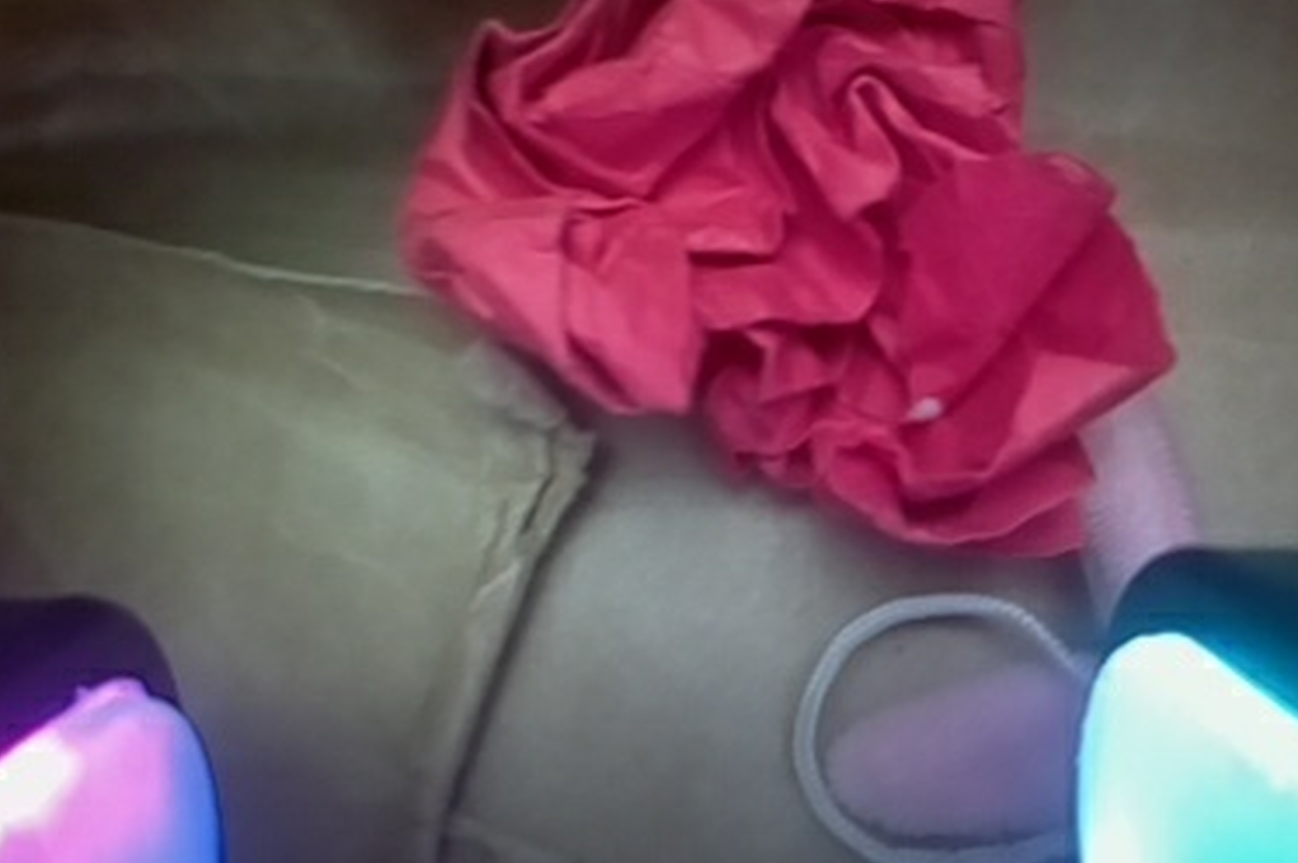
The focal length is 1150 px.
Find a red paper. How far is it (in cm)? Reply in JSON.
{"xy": [742, 196], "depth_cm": 9.8}
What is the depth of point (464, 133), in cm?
9.6
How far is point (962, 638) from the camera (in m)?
0.109
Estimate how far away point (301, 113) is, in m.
0.127
